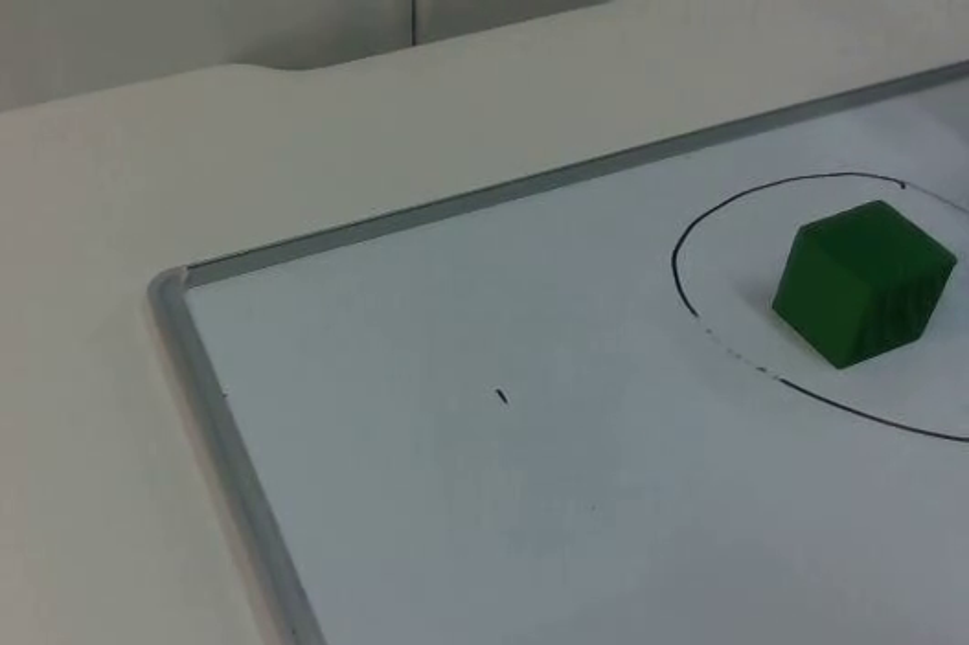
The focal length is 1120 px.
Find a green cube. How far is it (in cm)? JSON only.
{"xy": [865, 276], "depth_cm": 50.4}
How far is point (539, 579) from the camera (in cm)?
45.6
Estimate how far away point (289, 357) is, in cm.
54.7
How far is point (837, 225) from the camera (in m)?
0.527
